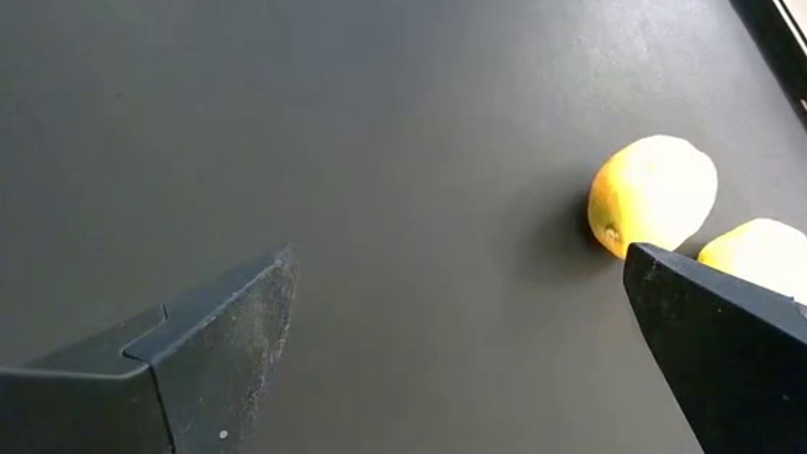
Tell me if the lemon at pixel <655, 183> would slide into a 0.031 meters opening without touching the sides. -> No.
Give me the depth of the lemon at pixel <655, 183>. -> 221 millimeters.
